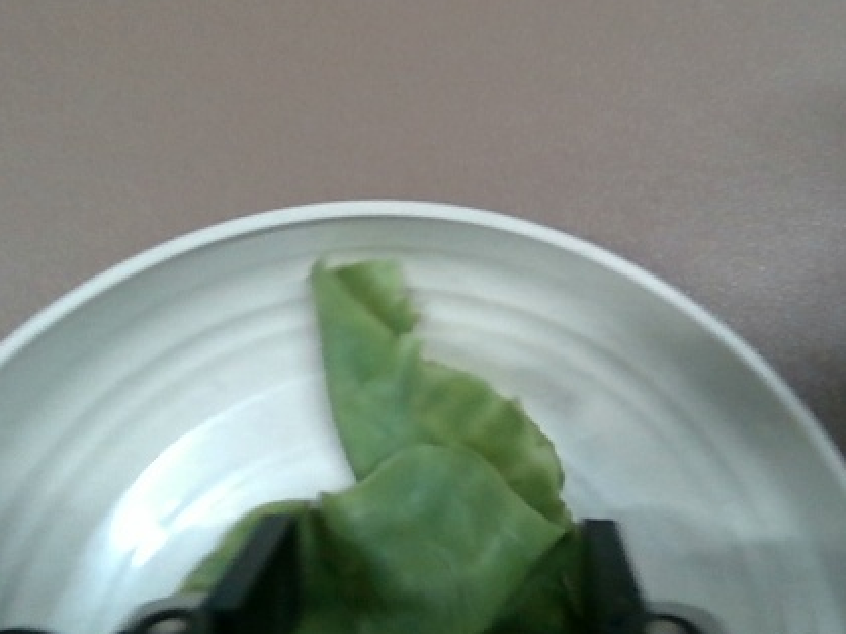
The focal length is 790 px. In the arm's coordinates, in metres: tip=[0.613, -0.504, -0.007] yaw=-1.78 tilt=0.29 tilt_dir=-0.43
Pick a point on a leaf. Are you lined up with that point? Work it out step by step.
Leaf: at (426, 497)
Going straight down, the gripper lands at: (440, 579)
Error right in the picture ≈ -0.002 m
Error up in the picture ≈ 0.019 m
Picture right, in the arm's axes = (cos(yaw), sin(yaw)) = (cos(-1.78), sin(-1.78)) = (-0.208, -0.978)
Picture up, in the arm's axes = (-sin(yaw), cos(yaw)) = (0.978, -0.208)
Move = error right × picture right + error up × picture up = -0.002 × (-0.208, -0.978) + 0.019 × (0.978, -0.208) = (0.019, -0.002) m
New position = tip + move = (0.613, -0.504) + (0.019, -0.002) = (0.632, -0.506) m
Length of the move = √(0.019² + (-0.002)²) = 0.019 m
Lined up (within 0.02 m)? 0.019 < 0.02, so yes
